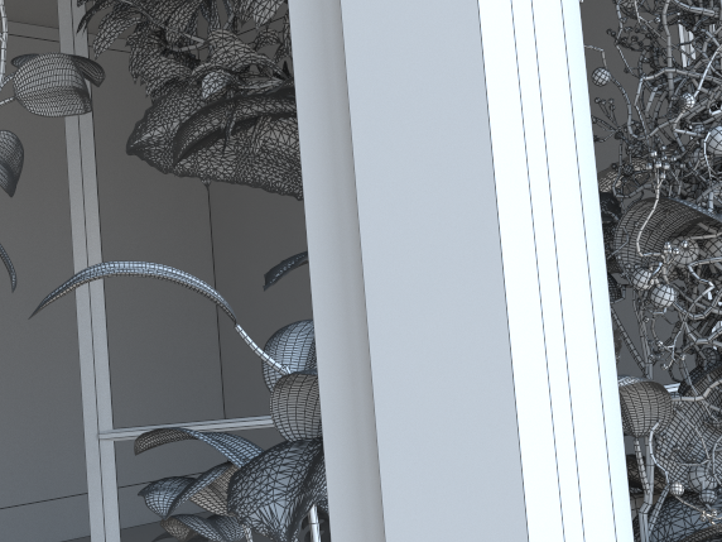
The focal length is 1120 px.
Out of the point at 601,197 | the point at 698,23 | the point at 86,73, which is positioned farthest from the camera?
the point at 86,73

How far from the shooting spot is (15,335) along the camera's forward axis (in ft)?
26.4

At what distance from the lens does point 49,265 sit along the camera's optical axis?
27.3 ft

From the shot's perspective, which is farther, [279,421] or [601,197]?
[601,197]

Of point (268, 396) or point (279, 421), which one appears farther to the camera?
point (268, 396)

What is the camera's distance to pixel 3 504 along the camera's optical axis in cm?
786

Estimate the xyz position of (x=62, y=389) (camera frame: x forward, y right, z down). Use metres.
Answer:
(8.29, -2.23, 0.88)

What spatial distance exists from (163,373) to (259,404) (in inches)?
32.0

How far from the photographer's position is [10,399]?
7.98 m

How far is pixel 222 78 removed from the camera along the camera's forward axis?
4.78 ft

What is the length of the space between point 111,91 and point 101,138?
0.41 meters

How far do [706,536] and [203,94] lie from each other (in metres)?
0.80

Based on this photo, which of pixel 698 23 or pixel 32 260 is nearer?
pixel 698 23

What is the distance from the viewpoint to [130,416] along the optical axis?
8.71 m

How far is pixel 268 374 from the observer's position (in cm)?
98

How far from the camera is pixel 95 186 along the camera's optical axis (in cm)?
205

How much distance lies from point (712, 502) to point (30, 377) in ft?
24.9

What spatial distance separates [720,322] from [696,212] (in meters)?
1.79

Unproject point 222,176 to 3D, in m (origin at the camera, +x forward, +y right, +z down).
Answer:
(1.64, -0.20, -0.14)

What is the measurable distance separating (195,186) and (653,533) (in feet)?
28.0

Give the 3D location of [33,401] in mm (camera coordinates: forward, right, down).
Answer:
(8111, -2389, 947)

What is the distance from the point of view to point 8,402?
7962 millimetres

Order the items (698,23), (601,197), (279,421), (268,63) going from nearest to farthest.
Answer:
(279,421) → (698,23) → (601,197) → (268,63)
